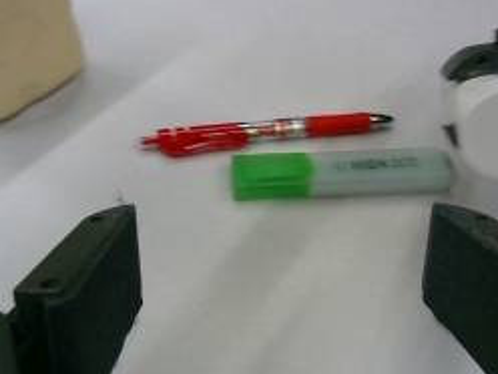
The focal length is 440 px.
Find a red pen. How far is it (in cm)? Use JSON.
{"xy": [266, 133], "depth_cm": 24.8}
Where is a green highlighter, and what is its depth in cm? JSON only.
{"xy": [342, 173], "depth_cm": 22.6}
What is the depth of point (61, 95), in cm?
26.5
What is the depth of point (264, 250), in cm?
21.3
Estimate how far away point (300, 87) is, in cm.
28.3
